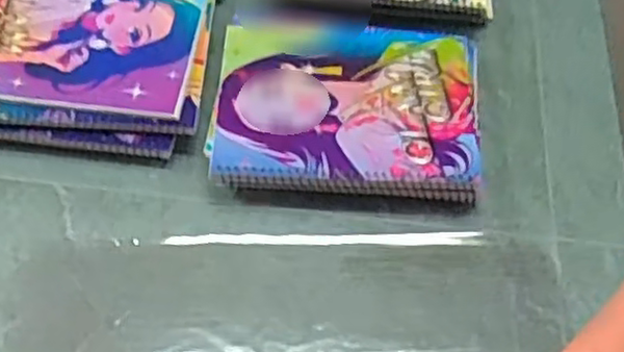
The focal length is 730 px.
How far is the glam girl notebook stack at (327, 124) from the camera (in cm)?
58.5
